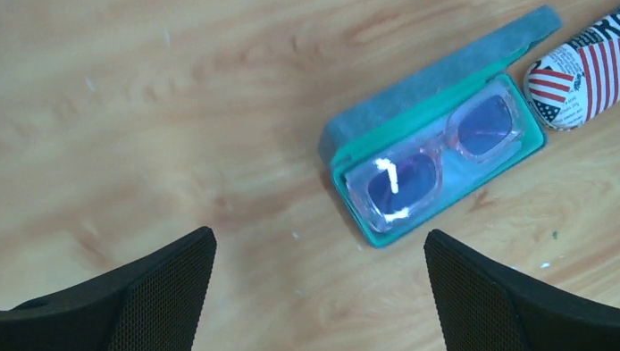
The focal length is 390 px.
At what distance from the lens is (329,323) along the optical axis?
10.74 inches

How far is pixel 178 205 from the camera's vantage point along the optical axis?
0.277 meters

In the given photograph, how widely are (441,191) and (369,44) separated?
13.0 cm

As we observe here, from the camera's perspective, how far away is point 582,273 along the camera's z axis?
0.292 meters

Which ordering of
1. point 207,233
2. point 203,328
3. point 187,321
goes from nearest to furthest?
point 187,321
point 207,233
point 203,328

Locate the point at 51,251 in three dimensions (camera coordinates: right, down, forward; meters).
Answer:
(-0.178, 0.052, 0.266)

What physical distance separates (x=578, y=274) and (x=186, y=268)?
0.306 metres

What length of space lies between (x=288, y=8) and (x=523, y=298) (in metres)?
0.283

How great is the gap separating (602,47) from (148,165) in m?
0.342

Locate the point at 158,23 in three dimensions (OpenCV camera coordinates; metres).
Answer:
(-0.114, -0.114, 0.296)

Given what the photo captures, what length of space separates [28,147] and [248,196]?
15.8 cm

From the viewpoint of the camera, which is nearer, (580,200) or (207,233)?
(207,233)

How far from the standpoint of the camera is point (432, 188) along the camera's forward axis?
26.7 centimetres

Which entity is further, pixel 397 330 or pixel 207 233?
pixel 397 330

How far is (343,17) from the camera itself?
0.309 metres

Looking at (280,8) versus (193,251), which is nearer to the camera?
(193,251)

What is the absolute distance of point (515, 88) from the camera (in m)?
0.291

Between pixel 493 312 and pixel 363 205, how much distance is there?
0.575 ft

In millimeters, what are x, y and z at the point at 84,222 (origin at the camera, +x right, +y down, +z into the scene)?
(-158, 33, 271)

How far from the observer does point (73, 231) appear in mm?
269

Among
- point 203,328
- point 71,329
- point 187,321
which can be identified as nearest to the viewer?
point 71,329

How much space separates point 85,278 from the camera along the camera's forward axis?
26.5 cm

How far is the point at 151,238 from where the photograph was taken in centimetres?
27.2
